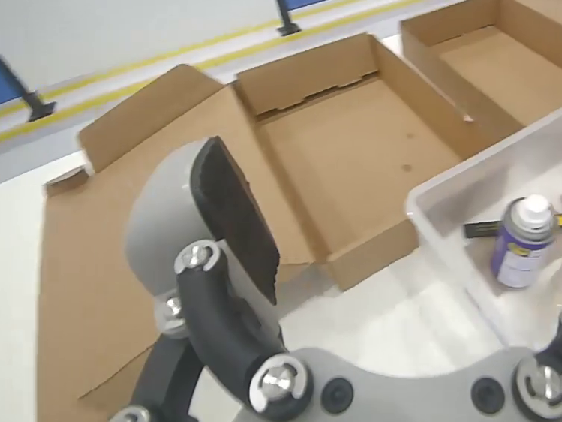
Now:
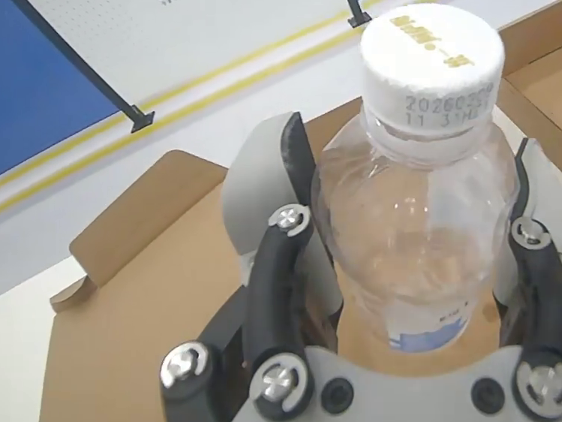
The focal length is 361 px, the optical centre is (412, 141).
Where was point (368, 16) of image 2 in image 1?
[297, 27]
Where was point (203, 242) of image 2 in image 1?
[202, 130]
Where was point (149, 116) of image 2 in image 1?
[49, 105]
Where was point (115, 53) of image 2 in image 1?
[22, 35]
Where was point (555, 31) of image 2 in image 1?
[453, 23]
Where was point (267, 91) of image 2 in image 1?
hidden
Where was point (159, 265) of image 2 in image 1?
[159, 151]
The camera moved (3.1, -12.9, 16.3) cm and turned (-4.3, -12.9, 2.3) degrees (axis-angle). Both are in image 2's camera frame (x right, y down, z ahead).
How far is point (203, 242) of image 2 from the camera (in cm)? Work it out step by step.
Match in image 1: (202, 130)
Lens distortion: small
Without the rotation = (202, 130) rotated by (4.3, 12.9, -2.3) degrees = (298, 111)
Disparity in y = 111 - 242 = -131 px
Pixels from centre = 111 - 141 = -30 px
Depth = (focal length · move down - pixels from centre · move ahead) / disparity = (361 · (-12.9) - (-30) · 16.3) / (-131) = (-4656.9 - (-489)) / (-131) = -4167.9 / (-131) = 31.8 cm
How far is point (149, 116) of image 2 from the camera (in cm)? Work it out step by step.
Match in image 1: (49, 105)
Lens distortion: too large to triangulate
Estimated depth ≈ 217.7 cm
